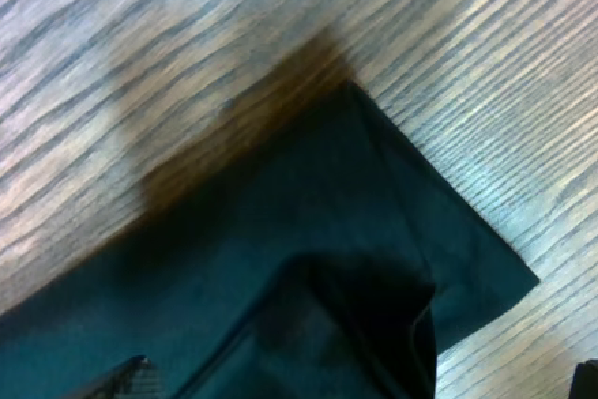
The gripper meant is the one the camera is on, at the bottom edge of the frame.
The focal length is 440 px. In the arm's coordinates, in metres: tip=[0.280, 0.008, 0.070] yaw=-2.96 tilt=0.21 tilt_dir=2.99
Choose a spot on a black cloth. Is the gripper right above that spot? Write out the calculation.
Black cloth: pixel (309, 277)
Where the gripper would land: (325, 223)
Offset right in the picture: about -0.007 m
Offset up in the picture: about -0.022 m
Picture right, in the arm's axes = (cos(yaw), sin(yaw)) = (cos(-2.96), sin(-2.96)) = (-0.984, -0.181)
Picture up, in the arm's axes = (-sin(yaw), cos(yaw)) = (0.181, -0.984)
Move = offset right * picture right + offset up * picture up = -0.007 * (-0.984, -0.181) + (-0.022) * (0.181, -0.984) = (0.003, 0.023) m
Goal = tip + move = (0.280, 0.008) + (0.003, 0.023) = (0.283, 0.031) m
Length of the move = sqrt(0.003^2 + 0.023^2) = 0.023 m
Lined up (within 0.02 m)? 0.023 >= 0.02, so no
